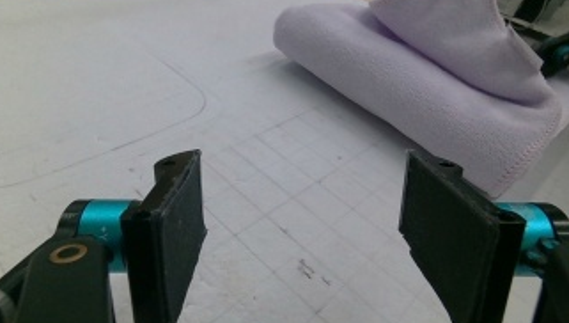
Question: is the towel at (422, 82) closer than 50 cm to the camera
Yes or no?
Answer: yes

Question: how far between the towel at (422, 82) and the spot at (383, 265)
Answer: 11.8 cm

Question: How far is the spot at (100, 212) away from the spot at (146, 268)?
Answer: 1.7 cm

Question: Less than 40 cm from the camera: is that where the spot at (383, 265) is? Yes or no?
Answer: yes

